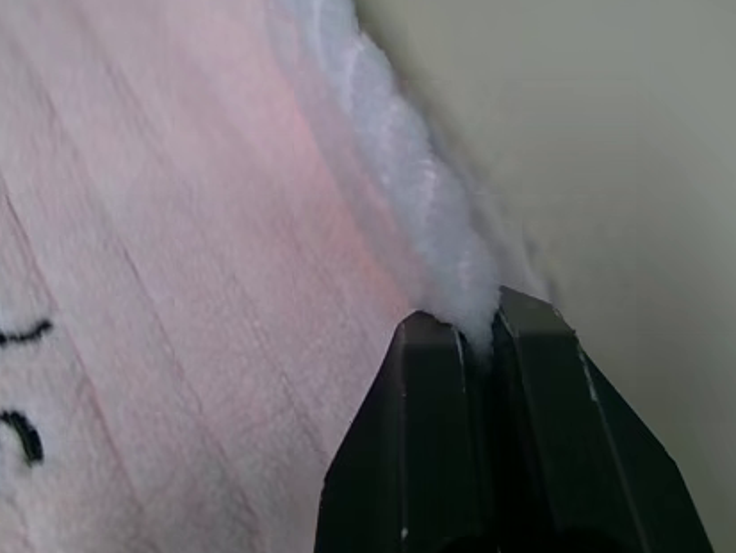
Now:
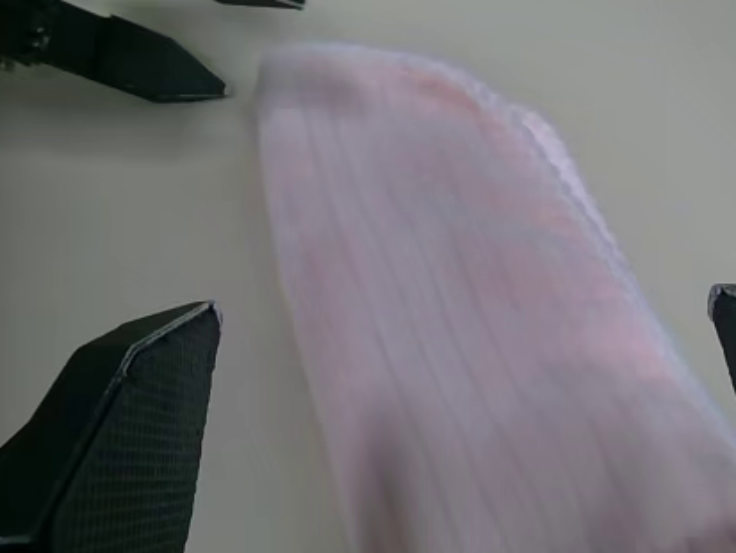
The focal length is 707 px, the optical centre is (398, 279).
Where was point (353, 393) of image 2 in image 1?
out of view
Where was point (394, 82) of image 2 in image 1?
out of view
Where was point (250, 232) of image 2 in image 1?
out of view
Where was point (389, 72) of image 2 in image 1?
out of view
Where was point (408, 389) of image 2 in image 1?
out of view
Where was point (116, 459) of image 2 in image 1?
on the gripper
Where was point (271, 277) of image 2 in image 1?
out of view
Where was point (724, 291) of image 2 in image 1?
on the gripper
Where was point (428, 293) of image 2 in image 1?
out of view
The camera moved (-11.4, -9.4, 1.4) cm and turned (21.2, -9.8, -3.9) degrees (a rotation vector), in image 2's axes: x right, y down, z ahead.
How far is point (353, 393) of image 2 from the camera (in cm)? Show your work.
Match in image 1: out of view, so can't triangulate
Depth ≈ 18.9 cm
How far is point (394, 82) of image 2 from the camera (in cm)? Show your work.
Match in image 1: out of view, so can't triangulate
Depth ≈ 29.3 cm
